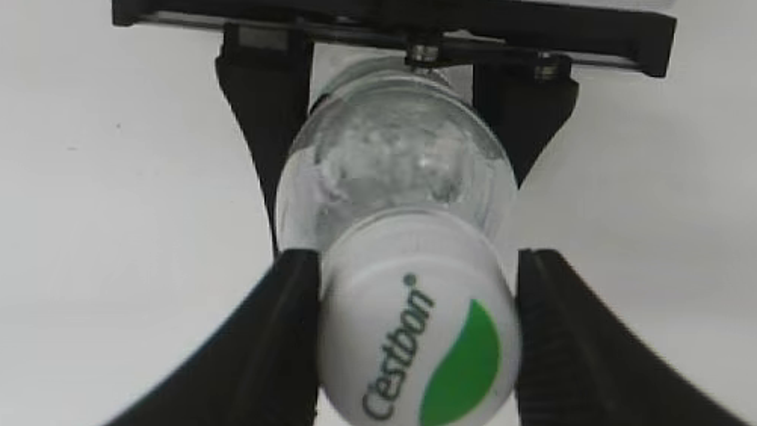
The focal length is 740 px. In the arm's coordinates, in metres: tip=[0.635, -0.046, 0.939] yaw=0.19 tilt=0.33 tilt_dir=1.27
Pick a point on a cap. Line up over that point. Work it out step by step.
Cap: pixel (422, 340)
Where the gripper would land: (421, 306)
Error right in the image ≈ -0.004 m
Error up in the image ≈ 0.004 m
Image right, in the arm's axes = (cos(yaw), sin(yaw)) = (cos(0.19), sin(0.19)) = (0.982, 0.189)
Image up, in the arm's axes = (-sin(yaw), cos(yaw)) = (-0.189, 0.982)
Move = error right × image right + error up × image up = -0.004 × (0.982, 0.189) + 0.004 × (-0.189, 0.982) = (-0.005, 0.003) m
New position = tip + move = (0.635, -0.046) + (-0.005, 0.003) = (0.630, -0.043) m
Distance to move = √((-0.005)² + 0.003²) = 0.006 m
Already lined up (within 0.02 m)? 0.006 < 0.02, so yes
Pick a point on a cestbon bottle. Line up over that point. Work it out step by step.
Cestbon bottle: pixel (396, 162)
Where the gripper would land: (421, 306)
Error right in the image ≈ 0.001 m
Error up in the image ≈ 0.018 m
Image right, in the arm's axes = (cos(yaw), sin(yaw)) = (cos(0.19), sin(0.19)) = (0.982, 0.189)
Image up, in the arm's axes = (-sin(yaw), cos(yaw)) = (-0.189, 0.982)
Move = error right × image right + error up × image up = 0.001 × (0.982, 0.189) + 0.018 × (-0.189, 0.982) = (-0.002, 0.018) m
New position = tip + move = (0.635, -0.046) + (-0.002, 0.018) = (0.633, -0.028) m
Distance to move = √((-0.002)² + 0.018²) = 0.018 m
Already lined up (within 0.02 m)? 0.018 < 0.02, so yes
